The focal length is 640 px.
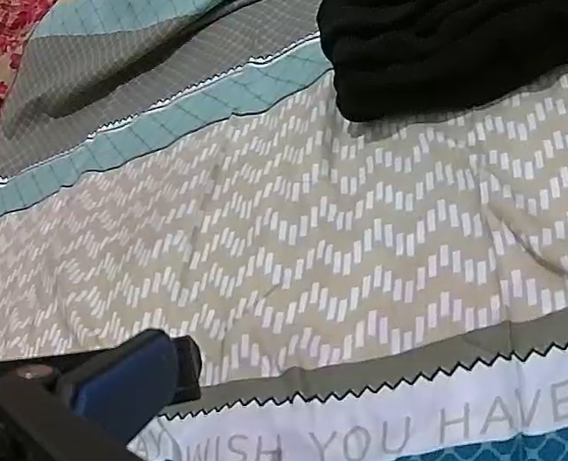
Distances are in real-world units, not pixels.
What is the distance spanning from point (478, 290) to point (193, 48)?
0.516 m

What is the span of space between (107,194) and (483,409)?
43.7cm

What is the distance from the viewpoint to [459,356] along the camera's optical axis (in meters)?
0.285

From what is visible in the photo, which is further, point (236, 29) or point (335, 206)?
point (236, 29)

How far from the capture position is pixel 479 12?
357mm

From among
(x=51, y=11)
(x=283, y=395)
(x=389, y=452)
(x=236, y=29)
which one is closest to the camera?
(x=389, y=452)

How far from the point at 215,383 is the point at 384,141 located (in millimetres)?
192

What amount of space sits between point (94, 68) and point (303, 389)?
608mm

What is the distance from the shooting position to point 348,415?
0.981 ft

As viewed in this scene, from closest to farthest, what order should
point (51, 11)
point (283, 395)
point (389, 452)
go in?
1. point (389, 452)
2. point (283, 395)
3. point (51, 11)

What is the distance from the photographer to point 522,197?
325mm

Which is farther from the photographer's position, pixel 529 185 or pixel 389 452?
pixel 529 185

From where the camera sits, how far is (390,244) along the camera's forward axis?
1.198 ft

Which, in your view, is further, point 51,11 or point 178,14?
point 51,11

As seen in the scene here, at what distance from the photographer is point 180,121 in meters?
0.616

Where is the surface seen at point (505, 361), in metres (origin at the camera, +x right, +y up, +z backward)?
(0.095, -0.059, -0.269)

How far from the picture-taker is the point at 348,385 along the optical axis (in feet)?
1.022

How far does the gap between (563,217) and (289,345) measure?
0.520ft

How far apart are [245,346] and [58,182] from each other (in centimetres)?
41.5

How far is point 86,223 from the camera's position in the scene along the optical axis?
1.846ft

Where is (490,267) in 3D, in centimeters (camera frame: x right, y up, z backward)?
(10.1, -1.9, -31.1)

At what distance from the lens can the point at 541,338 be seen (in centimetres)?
26.5

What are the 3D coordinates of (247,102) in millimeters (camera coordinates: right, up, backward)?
(-33, 112, -568)
